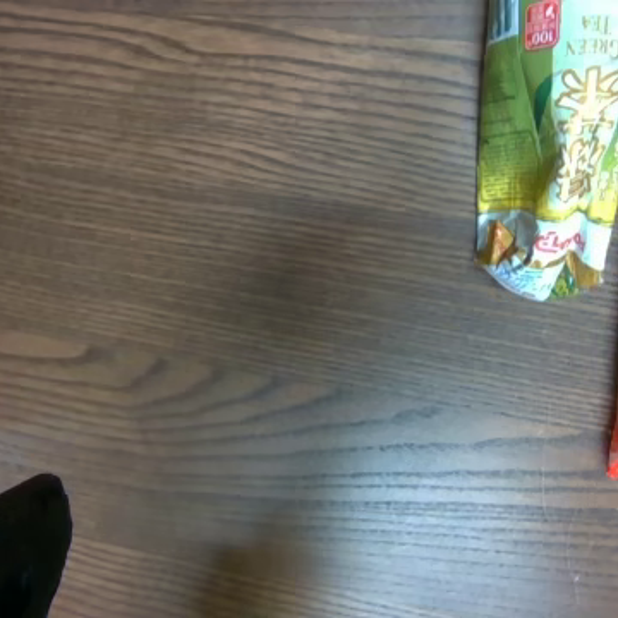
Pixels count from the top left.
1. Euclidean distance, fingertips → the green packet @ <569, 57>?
~168 millimeters
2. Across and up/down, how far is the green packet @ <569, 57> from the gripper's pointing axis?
73 millimeters right, then 67 millimeters up
